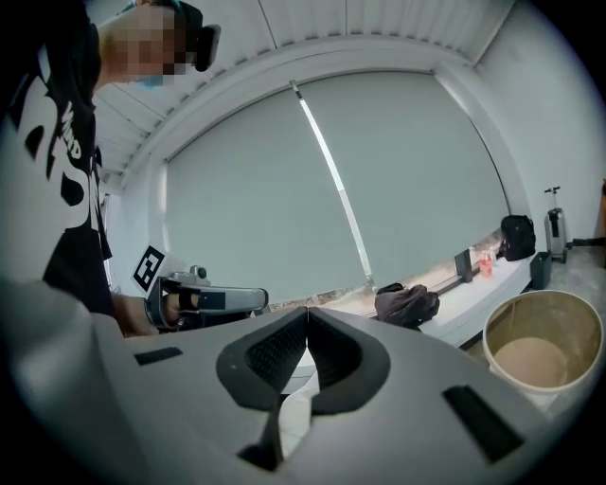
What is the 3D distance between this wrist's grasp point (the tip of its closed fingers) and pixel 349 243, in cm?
81.6

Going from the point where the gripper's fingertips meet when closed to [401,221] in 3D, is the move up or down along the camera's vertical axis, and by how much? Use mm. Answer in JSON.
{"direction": "up", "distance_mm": 158}

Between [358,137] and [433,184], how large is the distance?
2.092ft

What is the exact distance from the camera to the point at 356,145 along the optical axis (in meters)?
0.890

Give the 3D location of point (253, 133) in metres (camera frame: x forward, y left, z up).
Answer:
(1.020, 0.466, 0.889)

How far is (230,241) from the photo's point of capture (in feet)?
3.305

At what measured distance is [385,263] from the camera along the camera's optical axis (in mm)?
834

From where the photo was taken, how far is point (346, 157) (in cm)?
89.8

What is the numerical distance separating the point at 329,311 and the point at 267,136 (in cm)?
129.4

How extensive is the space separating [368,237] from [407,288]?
46.6 centimetres

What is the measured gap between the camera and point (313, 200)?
922mm

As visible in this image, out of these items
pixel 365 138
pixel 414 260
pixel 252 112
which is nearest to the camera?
pixel 414 260

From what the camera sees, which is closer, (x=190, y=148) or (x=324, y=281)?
(x=324, y=281)

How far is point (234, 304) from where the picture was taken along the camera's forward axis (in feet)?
0.450

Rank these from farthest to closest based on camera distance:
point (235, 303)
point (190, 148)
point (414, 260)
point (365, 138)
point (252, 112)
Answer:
point (190, 148) → point (252, 112) → point (365, 138) → point (414, 260) → point (235, 303)

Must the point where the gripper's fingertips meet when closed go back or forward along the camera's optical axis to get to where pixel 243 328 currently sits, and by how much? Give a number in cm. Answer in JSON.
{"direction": "back", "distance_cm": 3.7}

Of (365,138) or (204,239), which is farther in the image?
(204,239)

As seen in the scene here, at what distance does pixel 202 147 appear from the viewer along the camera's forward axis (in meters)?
1.115

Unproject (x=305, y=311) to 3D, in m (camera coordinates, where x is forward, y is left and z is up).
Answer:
(0.098, 0.002, -0.054)

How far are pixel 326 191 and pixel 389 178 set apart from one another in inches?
17.46

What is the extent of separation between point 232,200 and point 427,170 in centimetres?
147.9

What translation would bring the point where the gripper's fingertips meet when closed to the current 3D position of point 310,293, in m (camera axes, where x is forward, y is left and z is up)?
(0.795, -0.021, -0.312)

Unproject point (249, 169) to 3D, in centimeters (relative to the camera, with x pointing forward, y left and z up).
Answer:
(100.6, 45.3, 53.0)

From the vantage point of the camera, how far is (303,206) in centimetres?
93.1

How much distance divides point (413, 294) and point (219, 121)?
224.9cm

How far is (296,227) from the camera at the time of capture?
0.932 meters
